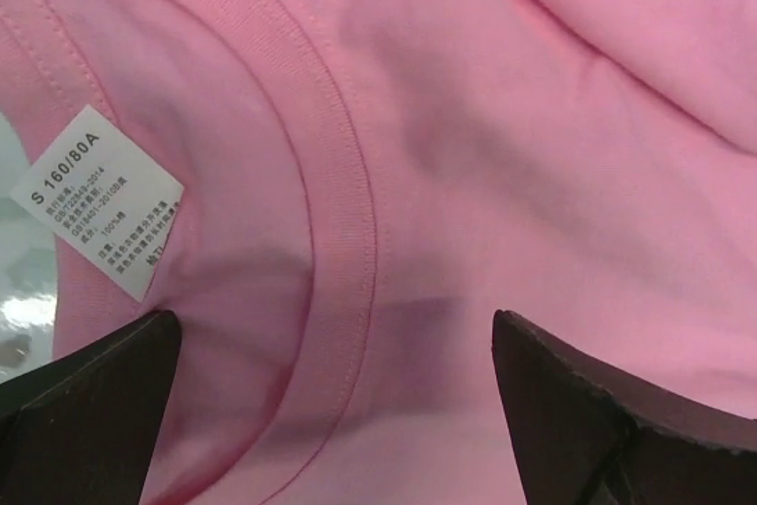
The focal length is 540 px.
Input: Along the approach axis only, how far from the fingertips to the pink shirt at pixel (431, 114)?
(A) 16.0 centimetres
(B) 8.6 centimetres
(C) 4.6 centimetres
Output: C
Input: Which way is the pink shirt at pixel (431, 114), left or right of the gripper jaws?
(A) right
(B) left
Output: A
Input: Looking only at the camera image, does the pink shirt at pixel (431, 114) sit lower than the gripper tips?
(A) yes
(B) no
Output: B
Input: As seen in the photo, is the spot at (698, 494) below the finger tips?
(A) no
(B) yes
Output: B
